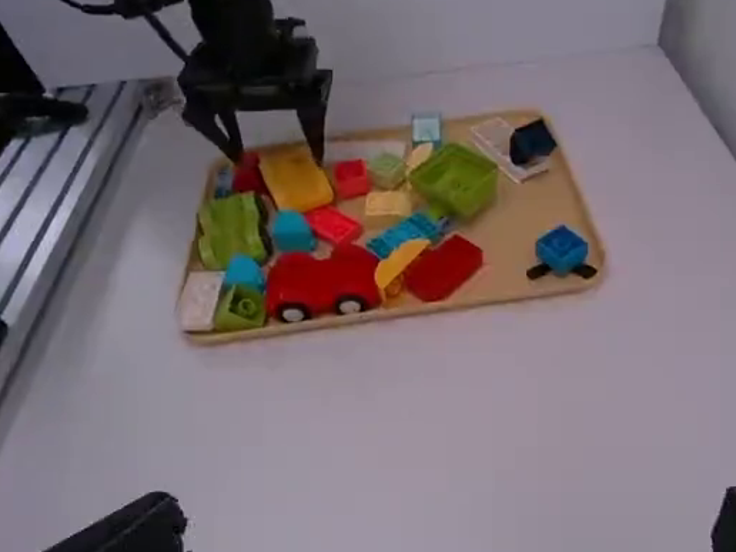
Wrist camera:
Which way should a wrist camera swing, left or right, to re-center its view from the red block at pixel (444, 267) to the red wheeled car?
left
Would pulling the red wheeled car toward the red block at pixel (444, 267) mean dragging it to the right in the image?
yes
